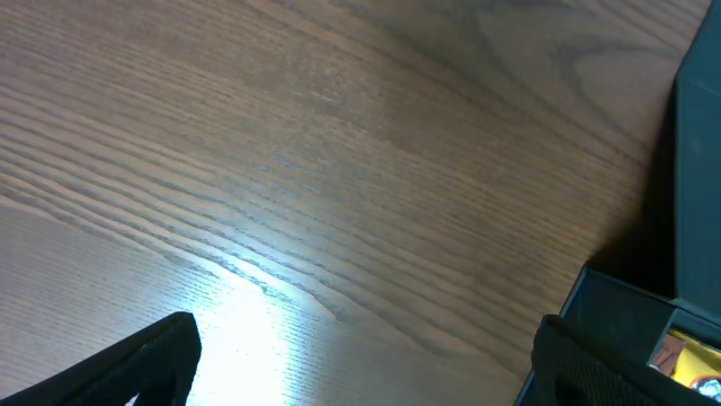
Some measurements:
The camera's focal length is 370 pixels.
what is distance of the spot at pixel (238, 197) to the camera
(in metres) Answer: Around 0.273 m.
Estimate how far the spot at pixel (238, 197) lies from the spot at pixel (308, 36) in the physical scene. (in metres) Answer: Around 0.128 m.
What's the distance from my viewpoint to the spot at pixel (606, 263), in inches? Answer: Around 11.6 in.
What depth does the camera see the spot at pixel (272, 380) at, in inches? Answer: Around 11.4 in.
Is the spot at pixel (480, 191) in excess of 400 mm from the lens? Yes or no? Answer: No.
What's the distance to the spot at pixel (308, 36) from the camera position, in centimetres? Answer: Around 26.4 cm.
